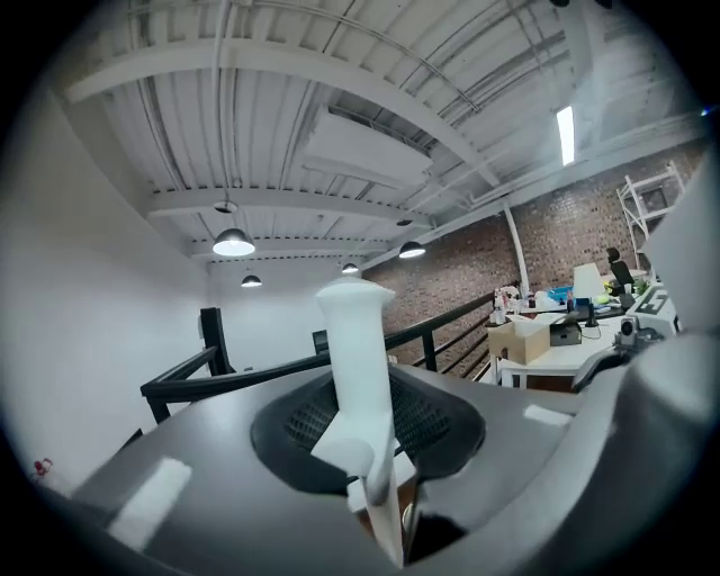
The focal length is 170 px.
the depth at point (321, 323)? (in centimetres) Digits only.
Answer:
585.2
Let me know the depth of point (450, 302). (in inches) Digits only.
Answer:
155.3
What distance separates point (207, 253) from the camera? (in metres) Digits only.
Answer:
3.006
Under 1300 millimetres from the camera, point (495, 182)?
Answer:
no
